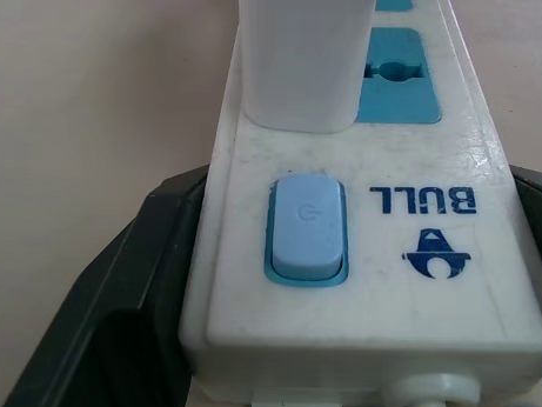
### Grasp planning: width of the single blue switch? Report lengths in mm. A rough figure will do. Write numbers in words.
Thirteen millimetres.

